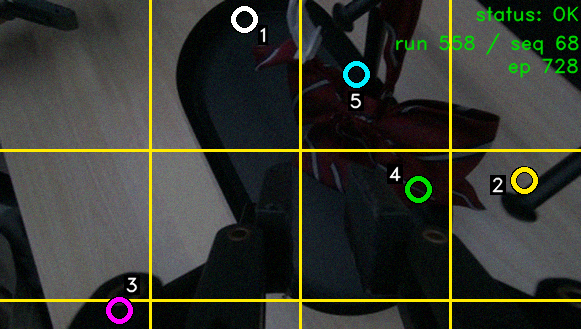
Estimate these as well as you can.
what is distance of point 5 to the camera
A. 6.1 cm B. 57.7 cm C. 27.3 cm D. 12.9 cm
C.

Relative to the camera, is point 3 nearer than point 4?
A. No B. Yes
B.

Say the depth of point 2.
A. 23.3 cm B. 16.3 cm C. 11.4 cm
A.

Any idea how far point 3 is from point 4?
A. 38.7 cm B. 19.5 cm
B.

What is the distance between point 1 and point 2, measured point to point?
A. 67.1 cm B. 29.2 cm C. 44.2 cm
B.

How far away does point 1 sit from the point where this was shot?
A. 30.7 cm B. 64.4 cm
A.

